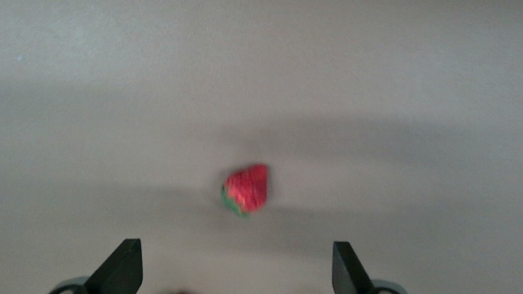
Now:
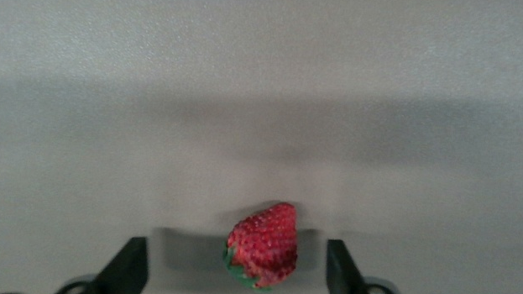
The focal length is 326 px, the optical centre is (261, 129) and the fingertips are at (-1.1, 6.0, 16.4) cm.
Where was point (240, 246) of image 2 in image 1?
[233, 187]
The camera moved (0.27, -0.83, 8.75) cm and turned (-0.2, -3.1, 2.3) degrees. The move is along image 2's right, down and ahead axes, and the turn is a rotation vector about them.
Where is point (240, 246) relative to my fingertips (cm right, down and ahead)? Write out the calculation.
Same point in image 1: (233, 187)
Lens distortion: small
With the camera's turn undone = (233, 187) rotated by (0.2, 3.1, -2.3) degrees = (253, 186)
Disparity in y = 186 − 246 = -60 px
Pixels from centre = 186 − 129 = 57 px
Depth = (focal length × move down − pixels from centre × move ahead) ÷ disparity = (326 × (-0.83) − 57 × 8.75) ÷ (-60) = (-270.58 − 498.75) ÷ (-60) = -769.33 ÷ (-60) = 12.8 cm
Right of the camera = (x − centre x) × depth ÷ focal length = (240 − 261) × 12.8 ÷ 326 = -0.8 cm
Down from the camera = (y − centre y) × depth ÷ focal length = (246 − 129) × 12.8 ÷ 326 = 4.6 cm
From the fingertips = (right, down, depth) − fingertips = (-0.8, 4.6, 12.8) − (-1.1, 6.0, 16.4) = (0.3, -1.4, -3.6) cm
Between the fingers? maybe
